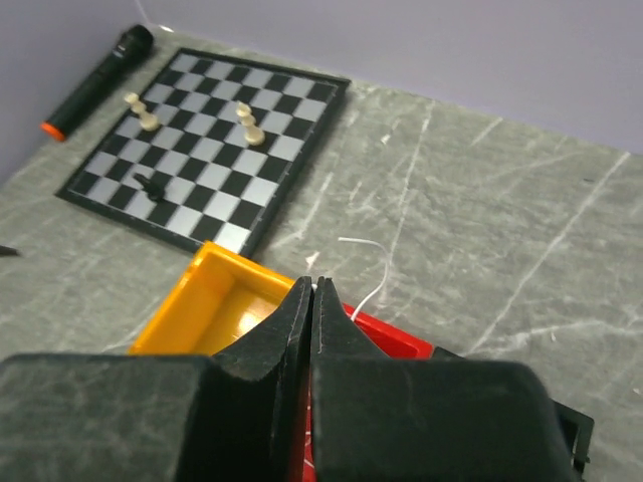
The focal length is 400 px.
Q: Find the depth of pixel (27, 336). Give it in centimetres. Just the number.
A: 47.0
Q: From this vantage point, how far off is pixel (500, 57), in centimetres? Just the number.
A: 45.5
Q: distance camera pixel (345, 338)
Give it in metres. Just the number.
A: 0.088
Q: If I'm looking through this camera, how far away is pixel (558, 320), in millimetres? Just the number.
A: 388
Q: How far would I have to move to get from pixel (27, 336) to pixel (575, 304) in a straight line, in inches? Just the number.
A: 24.3
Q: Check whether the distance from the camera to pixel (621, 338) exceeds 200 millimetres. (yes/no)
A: yes
